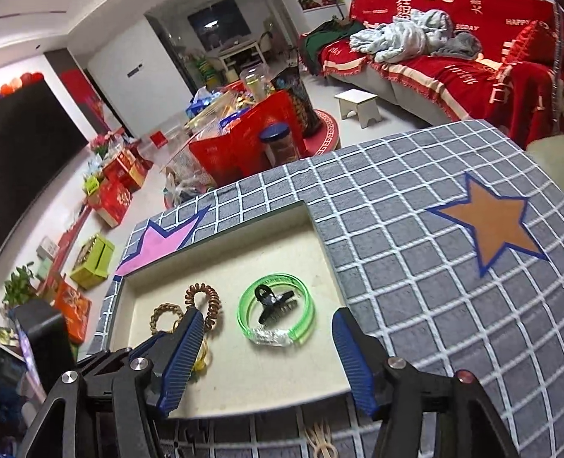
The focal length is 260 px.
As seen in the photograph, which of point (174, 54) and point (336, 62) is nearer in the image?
point (336, 62)

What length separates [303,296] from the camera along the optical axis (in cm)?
24.4

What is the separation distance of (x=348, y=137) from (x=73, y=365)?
1.647 m

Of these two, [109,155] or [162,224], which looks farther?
[109,155]

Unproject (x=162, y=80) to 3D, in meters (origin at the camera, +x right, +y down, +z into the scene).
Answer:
(-2.062, -2.721, 3.636)

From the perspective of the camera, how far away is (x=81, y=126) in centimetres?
219.4

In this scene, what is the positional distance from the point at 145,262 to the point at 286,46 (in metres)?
5.848

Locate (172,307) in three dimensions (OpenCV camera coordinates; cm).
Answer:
(-13.5, 9.6, 28.3)

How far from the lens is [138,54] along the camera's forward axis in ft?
10.408

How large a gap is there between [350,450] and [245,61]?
5968mm

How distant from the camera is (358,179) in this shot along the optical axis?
1.123 feet

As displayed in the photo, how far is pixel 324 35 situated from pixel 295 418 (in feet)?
9.415

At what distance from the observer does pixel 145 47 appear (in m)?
3.136

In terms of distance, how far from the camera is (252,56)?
15.011 ft

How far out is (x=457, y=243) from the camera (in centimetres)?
22.1

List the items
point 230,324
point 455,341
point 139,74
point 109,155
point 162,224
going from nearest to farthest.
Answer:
1. point 455,341
2. point 230,324
3. point 162,224
4. point 109,155
5. point 139,74

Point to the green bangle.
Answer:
[307, 304]

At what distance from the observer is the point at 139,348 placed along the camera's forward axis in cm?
19.7

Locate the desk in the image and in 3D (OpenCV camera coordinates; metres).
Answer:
(418,231), at (0.148, 0.001, 0.249)
